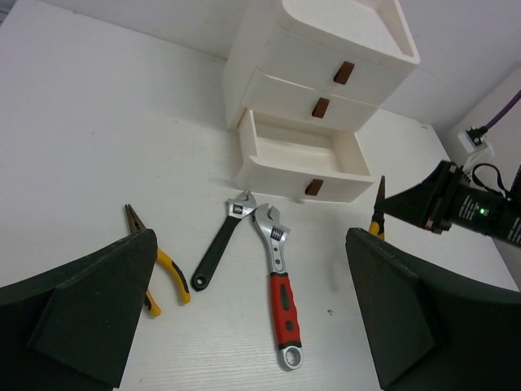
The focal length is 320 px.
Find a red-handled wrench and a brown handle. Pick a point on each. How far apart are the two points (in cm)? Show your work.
Red-handled wrench: at (266, 217), depth ≈ 51.9 cm
Brown handle: at (343, 75), depth ≈ 51.5 cm
Offset across the image ≈ 26.3 cm
Depth offset = 51.9 - 51.5 = 0.4 cm
Straight-line distance = √(offset across the image² + depth offset²) = √(26.3² + 0.4²) = 26.3 cm
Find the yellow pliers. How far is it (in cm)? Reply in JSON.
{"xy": [136, 223], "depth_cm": 43.4}
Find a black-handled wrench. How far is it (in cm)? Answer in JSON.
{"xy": [241, 207], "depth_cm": 51.5}
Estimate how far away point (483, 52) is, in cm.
79.4
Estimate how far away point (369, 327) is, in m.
0.12
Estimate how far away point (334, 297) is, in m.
0.50
